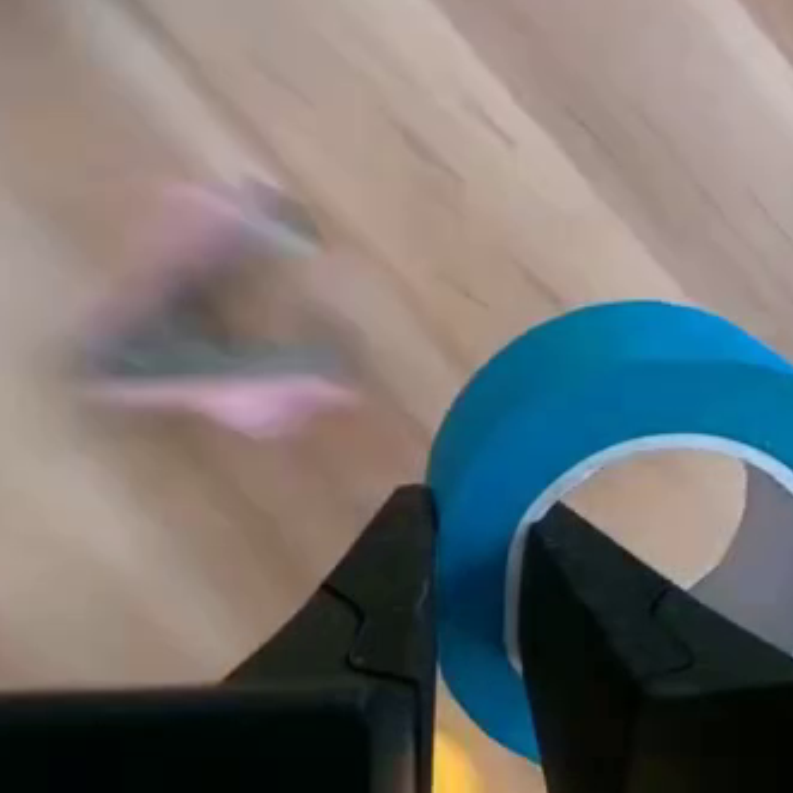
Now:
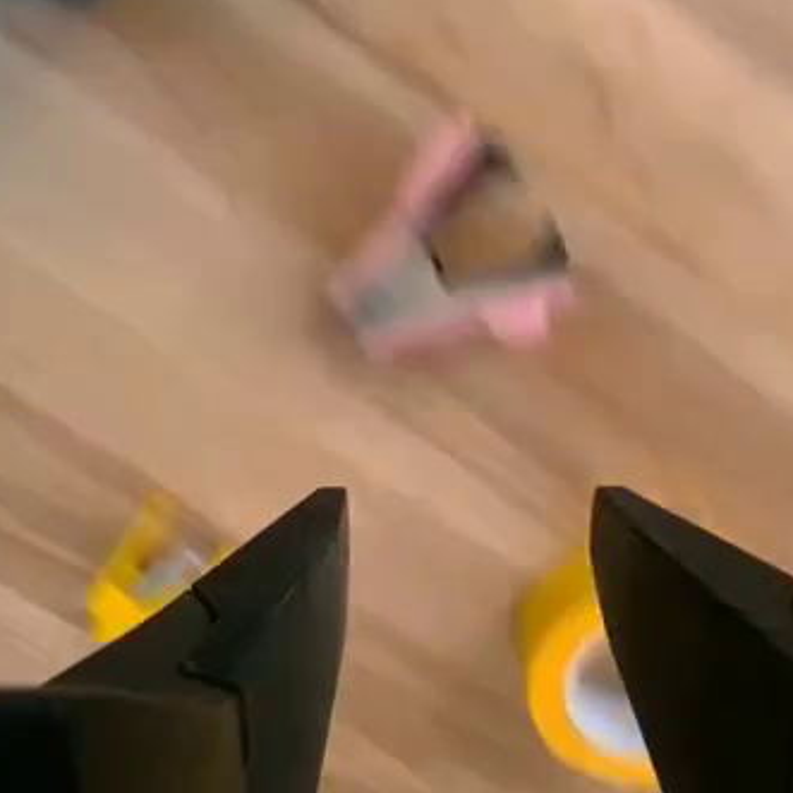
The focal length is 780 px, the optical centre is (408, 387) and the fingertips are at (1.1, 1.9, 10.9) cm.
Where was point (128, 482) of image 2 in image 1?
out of view
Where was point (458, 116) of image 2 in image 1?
[268, 171]
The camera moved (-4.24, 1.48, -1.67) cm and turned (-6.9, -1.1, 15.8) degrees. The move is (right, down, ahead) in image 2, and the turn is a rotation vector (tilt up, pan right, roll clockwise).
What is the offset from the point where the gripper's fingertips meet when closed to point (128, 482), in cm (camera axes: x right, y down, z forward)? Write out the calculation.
Match in image 1: out of view, so can't triangulate
Depth by eye ≈ 21.3 cm
Right of the camera = (x - centre x) · depth / focal length = (128 - 408) · 21.3 / 780 = -7.6 cm
Down from the camera = (y - centre y) · depth / focal length = (482 - 387) · 21.3 / 780 = 2.6 cm
From the fingertips = (right, down, depth) - fingertips = (-7.6, 2.6, 21.3) - (1.1, 1.9, 10.9) = (-8.7, 0.7, 10.4) cm
If I closed now, would that point be between the fingertips? no
